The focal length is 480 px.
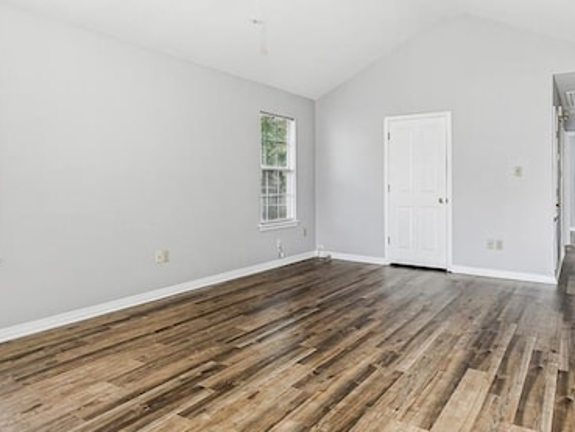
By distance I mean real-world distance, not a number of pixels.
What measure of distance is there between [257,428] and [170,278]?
9.20ft

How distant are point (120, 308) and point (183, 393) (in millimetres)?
1922

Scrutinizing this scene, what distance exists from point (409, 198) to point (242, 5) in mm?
3568

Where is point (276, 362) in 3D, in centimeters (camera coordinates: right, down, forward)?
(-8, 95, 321)

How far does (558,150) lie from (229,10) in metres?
4.96

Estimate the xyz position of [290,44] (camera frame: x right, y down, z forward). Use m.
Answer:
(0.03, -2.00, 5.40)

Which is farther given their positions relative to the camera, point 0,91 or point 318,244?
point 318,244

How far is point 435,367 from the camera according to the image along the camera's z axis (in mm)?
3232

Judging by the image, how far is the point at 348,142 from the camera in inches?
279

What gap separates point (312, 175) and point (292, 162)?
539 mm

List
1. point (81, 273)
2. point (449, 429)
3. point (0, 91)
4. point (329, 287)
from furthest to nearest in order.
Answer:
1. point (329, 287)
2. point (81, 273)
3. point (0, 91)
4. point (449, 429)

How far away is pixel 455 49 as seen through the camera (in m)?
6.17

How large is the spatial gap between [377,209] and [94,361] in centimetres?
469

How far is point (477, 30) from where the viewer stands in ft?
19.7

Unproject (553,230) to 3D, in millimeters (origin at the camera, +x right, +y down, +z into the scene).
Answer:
(3069, 137, 5877)

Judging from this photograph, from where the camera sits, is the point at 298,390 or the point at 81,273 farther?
the point at 81,273

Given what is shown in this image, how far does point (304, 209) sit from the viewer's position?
281 inches

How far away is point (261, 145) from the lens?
6213 mm

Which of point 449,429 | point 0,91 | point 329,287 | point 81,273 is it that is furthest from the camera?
point 329,287

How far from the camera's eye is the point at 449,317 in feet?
14.4

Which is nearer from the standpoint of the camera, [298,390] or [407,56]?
[298,390]

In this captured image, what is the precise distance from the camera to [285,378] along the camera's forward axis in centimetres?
297

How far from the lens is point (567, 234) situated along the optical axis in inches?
362
